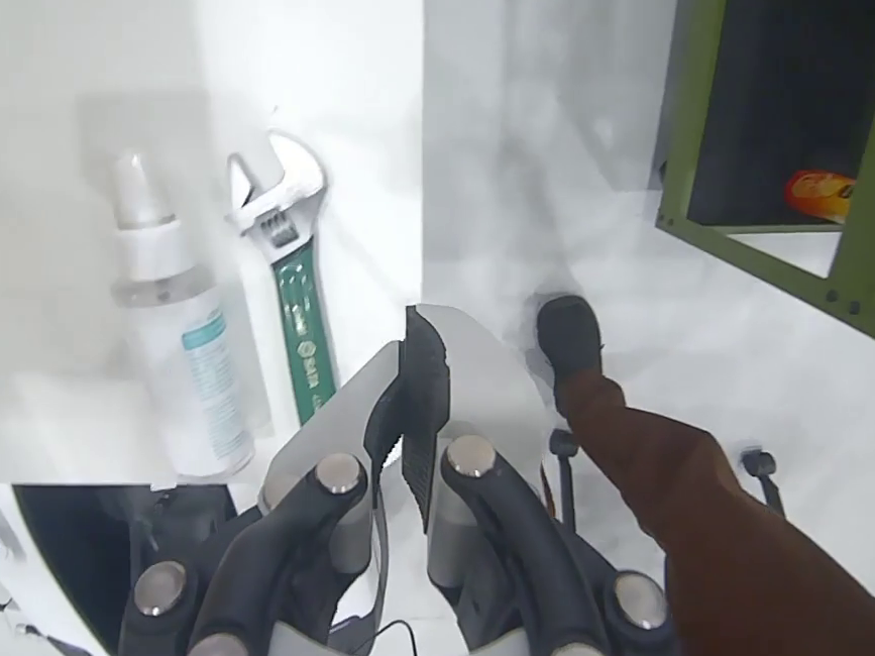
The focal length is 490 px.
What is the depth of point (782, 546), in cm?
44.8
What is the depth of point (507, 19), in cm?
66.6
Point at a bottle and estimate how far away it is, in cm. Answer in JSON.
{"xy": [167, 295], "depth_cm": 18.3}
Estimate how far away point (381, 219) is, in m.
0.200
